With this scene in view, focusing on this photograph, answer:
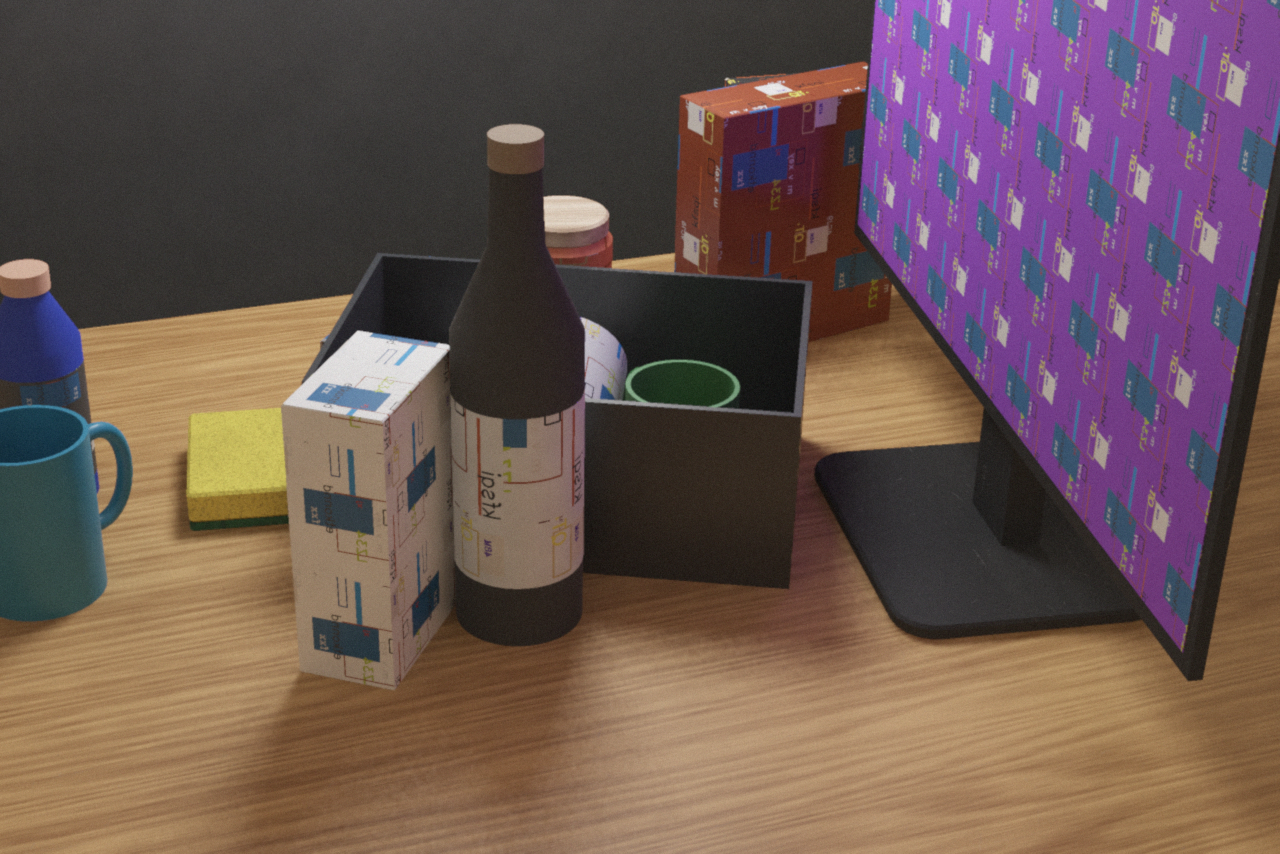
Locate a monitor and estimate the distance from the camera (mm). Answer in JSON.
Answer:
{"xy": [1070, 306], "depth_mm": 1073}

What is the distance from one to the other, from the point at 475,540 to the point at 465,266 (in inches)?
11.25

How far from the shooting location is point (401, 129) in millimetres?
1842

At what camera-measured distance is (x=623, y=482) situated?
1179 millimetres

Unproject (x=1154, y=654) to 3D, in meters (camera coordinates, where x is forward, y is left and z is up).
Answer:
(1.147, -0.303, -0.134)

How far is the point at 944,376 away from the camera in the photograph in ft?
4.814

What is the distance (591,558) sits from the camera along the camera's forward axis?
1.206 m

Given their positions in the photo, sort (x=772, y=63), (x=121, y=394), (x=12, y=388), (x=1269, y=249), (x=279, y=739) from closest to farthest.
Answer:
(x=1269, y=249)
(x=279, y=739)
(x=12, y=388)
(x=121, y=394)
(x=772, y=63)

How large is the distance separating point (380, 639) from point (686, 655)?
0.180m

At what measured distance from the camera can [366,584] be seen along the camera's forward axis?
1.069 metres

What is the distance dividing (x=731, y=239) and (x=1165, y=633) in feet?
1.780

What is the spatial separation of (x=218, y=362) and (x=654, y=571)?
435 millimetres

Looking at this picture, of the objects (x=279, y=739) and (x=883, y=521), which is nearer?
(x=279, y=739)

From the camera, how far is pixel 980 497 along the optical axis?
1264 mm

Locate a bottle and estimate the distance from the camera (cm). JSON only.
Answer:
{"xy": [517, 418], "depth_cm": 106.9}

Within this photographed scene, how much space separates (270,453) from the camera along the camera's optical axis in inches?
50.48

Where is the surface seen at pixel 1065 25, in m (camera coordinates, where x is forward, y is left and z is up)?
(1.054, -0.230, 0.217)

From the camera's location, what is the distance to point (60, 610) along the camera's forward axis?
1.154m

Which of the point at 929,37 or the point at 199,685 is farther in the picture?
the point at 929,37
